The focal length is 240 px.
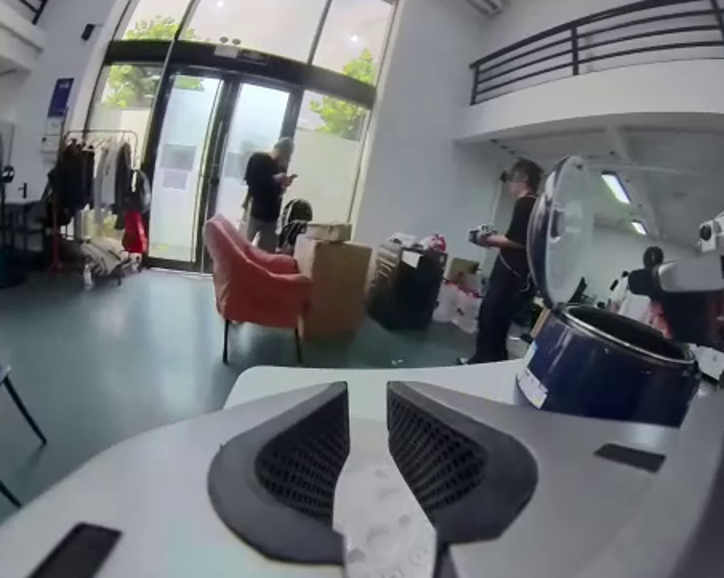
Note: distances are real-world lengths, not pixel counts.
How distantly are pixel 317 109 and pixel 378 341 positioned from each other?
8.779 feet

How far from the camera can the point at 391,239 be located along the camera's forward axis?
8.089 feet

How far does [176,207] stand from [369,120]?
2.494m

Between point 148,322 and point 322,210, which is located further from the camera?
point 322,210

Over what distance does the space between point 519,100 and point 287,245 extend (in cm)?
288.5

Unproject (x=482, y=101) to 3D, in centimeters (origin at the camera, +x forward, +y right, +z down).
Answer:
(249.1, 163.6, -249.4)

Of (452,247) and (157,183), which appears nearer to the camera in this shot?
(157,183)

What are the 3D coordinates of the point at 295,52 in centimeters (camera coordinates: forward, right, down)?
(200.2, -79.0, -272.6)

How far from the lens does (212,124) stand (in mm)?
2043

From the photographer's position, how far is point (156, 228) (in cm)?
220.3

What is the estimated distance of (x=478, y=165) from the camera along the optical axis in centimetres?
308.0

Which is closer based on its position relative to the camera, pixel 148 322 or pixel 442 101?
pixel 148 322

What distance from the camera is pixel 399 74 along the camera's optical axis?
227.9 cm

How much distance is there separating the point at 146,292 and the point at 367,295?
2272 mm

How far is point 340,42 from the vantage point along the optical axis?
2107mm

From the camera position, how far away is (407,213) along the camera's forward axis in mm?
2974

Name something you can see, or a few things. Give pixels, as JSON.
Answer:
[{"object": "tray", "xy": [382, 541]}]

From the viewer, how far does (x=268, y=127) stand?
2286 mm
